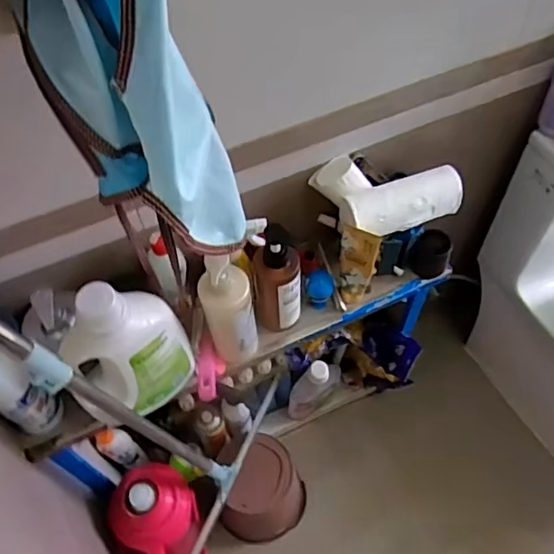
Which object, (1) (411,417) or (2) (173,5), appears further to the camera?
(1) (411,417)

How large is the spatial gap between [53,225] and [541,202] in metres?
0.826

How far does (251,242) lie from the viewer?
78.8cm

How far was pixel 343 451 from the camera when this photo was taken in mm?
1585

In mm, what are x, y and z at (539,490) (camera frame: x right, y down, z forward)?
(695, 565, 1474)

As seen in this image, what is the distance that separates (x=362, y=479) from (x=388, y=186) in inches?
42.19

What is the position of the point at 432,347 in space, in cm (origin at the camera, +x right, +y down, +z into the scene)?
(42.6, 19.2, 151.9)

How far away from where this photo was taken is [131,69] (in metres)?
0.326

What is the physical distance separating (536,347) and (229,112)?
1.015m

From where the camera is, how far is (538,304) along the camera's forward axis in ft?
3.762

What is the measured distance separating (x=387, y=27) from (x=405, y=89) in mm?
85

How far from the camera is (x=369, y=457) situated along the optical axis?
1596mm

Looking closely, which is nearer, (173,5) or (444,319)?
(173,5)

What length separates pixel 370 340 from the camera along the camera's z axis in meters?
1.214

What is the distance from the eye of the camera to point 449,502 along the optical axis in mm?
1573

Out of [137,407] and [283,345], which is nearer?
[137,407]

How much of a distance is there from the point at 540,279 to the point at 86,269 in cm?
89.5

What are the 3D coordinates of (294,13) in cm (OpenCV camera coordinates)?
(2.4, -35.5, 75.0)

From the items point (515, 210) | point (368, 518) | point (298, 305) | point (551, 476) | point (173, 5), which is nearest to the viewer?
point (173, 5)

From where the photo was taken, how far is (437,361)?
1527 millimetres

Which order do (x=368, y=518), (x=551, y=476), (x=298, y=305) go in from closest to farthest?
(x=298, y=305)
(x=551, y=476)
(x=368, y=518)

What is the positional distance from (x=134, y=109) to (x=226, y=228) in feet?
0.397

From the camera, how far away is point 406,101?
791 mm
